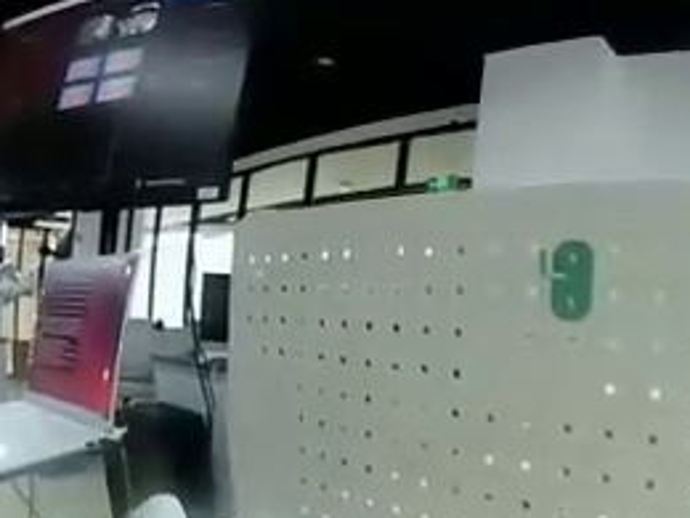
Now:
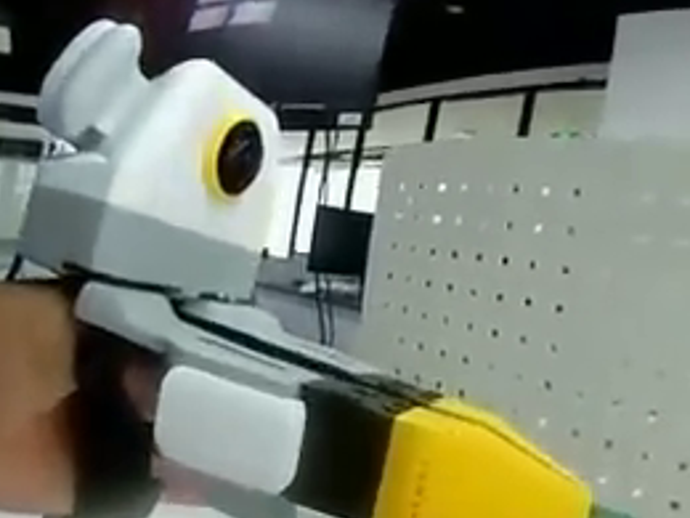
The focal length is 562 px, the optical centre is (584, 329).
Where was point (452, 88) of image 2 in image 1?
[325, 143]
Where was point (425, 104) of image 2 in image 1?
[303, 160]
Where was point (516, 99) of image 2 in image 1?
[391, 147]
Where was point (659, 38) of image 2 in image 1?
[525, 74]
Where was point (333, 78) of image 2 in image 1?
[190, 150]
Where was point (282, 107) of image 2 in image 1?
[146, 184]
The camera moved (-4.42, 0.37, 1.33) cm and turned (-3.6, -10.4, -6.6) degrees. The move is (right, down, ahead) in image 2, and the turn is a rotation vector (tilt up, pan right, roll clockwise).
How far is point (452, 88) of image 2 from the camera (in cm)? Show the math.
In image 1: (325, 143)
Lens distortion: too large to triangulate
Depth ~ 438.2 cm
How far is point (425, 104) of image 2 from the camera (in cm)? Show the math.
In image 1: (303, 160)
Lens distortion: too large to triangulate
Depth ~ 452.7 cm
